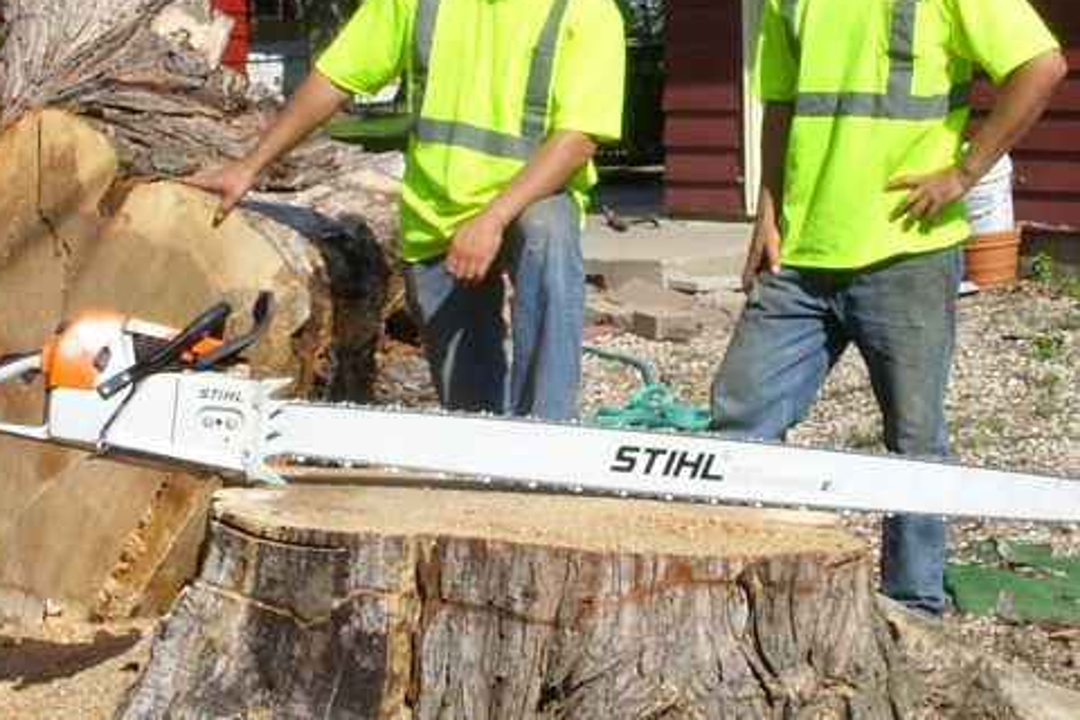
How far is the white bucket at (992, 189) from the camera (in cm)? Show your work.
Opposite edges: (1004, 154), (1007, 229)
True size ≈ 37.3 cm
Size in the image = √((1007 − 1004)² + (229 − 154)²) = 75 px
Focal length ≈ 1860 px
Depth = focal length × true size ÷ size in the image = 1860 × 37.3 ÷ 75 = 925.0 cm
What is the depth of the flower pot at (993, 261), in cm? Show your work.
Opposite edges: (993, 231), (993, 288)
True size ≈ 28.4 cm
Size in the image = 288 − 231 = 57 px
Depth = focal length × true size ÷ size in the image = 1860 × 28.4 ÷ 57 = 926.7 cm
